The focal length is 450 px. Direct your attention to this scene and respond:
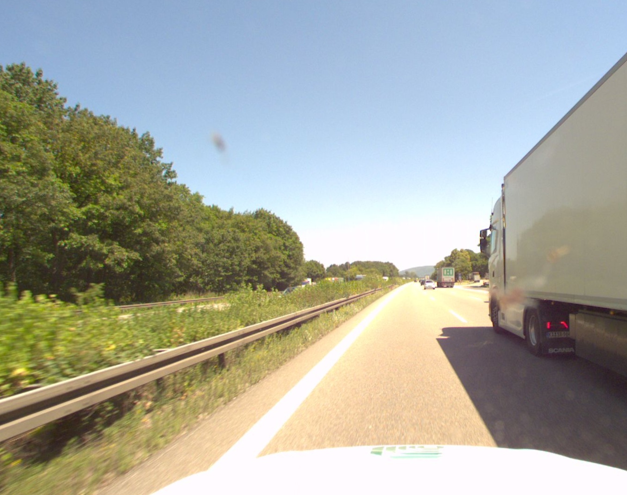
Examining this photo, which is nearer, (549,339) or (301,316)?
(549,339)

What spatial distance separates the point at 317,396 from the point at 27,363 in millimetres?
3066

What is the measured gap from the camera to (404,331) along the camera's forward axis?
42.4 feet

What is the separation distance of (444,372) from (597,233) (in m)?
3.14

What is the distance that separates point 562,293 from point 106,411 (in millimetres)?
6233

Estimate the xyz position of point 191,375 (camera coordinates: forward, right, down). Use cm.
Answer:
(664, -162, 177)

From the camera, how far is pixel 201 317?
29.7 ft

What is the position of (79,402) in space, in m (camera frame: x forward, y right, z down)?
(4.46, -2.03, 1.39)

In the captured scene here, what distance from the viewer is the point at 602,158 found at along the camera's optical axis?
5.15 metres

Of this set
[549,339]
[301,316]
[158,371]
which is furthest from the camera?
[301,316]

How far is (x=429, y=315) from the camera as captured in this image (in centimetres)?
1820

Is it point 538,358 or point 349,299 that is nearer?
point 538,358

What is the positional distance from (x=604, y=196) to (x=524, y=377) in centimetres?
294

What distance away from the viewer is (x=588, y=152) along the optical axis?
18.2 feet

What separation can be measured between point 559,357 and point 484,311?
13.4 meters

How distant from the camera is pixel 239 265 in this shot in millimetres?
71953

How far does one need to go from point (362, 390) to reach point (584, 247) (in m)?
3.65

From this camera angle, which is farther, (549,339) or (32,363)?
(549,339)

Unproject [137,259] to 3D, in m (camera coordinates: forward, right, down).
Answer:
(43.91, -14.93, 1.19)

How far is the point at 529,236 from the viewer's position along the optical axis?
8.32 metres

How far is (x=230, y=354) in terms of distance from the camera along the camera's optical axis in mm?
9065

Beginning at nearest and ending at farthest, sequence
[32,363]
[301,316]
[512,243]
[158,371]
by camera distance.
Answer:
[32,363] → [158,371] → [512,243] → [301,316]

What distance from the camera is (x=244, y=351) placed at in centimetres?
911
